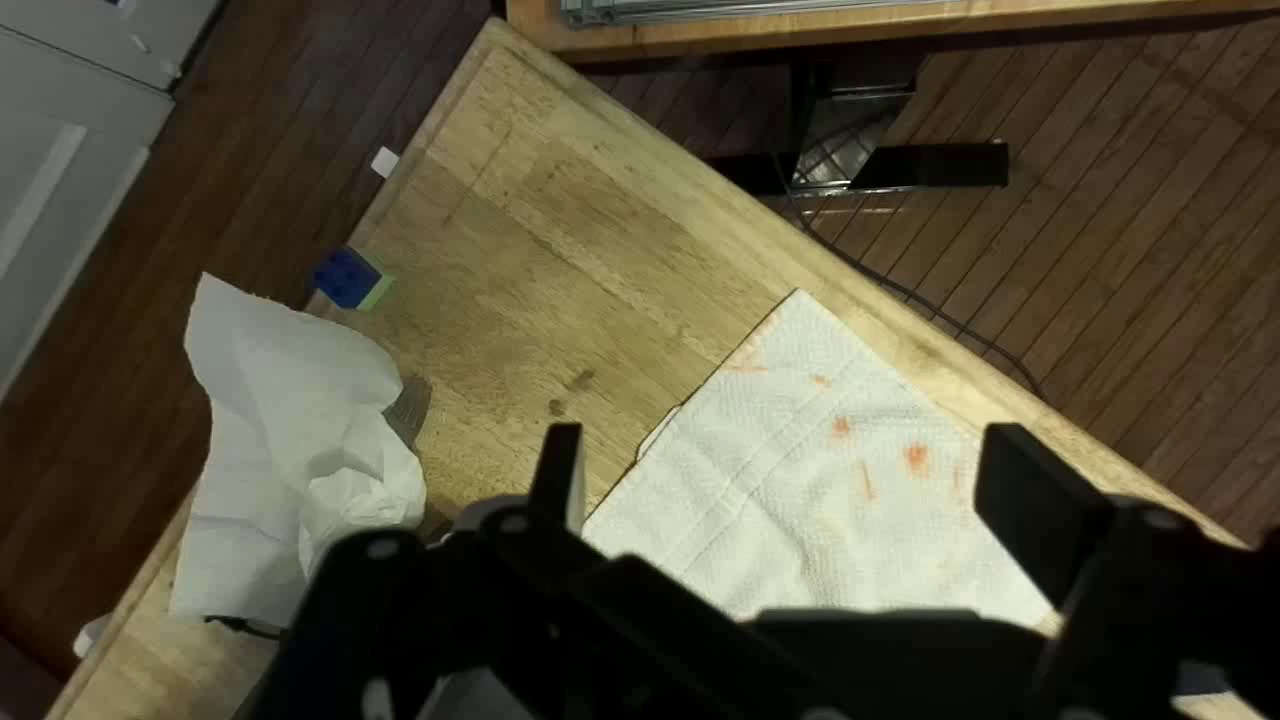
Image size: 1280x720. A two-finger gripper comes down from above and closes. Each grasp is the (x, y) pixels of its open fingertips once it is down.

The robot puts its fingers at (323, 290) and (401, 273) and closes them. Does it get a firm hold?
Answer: No

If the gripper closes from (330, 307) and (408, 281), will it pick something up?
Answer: No

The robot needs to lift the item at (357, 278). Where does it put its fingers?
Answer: [[322, 241], [399, 322]]

